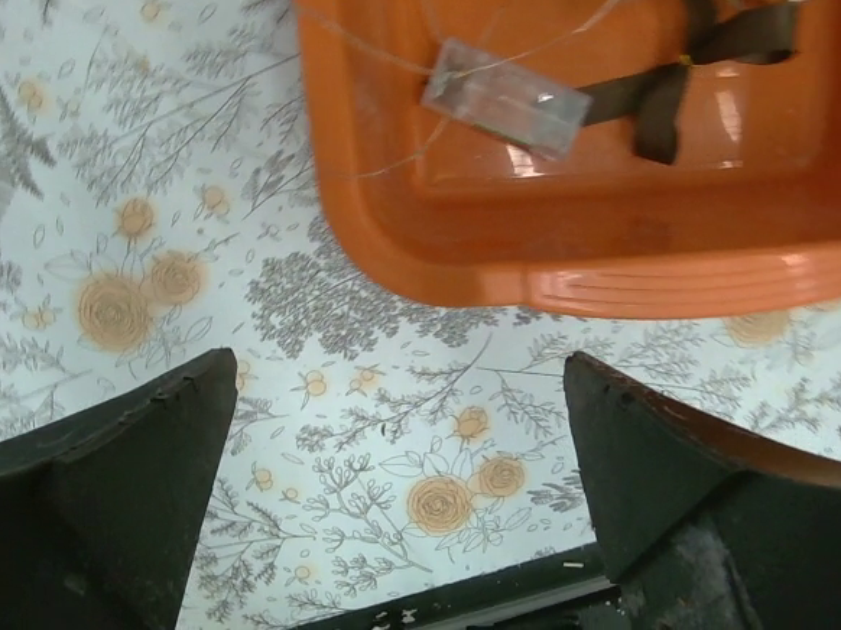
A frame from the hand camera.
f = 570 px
Q1. How much does the wrist need to advance for the fingertips to be even with the brown ribbon at (x=756, y=36)?
A1. approximately 16.1 cm

Q2. How far does the orange tub at (x=750, y=226) sit to either side of the jaws?
A2. 14.2 cm right

Q3. How far ahead of your fingertips is the orange tub at (x=750, y=226), counting only the way the gripper faces?
A3. approximately 8.5 cm

Q4. sideways offset the brown ribbon at (x=756, y=36) vs gripper
A4. 15.5 cm right

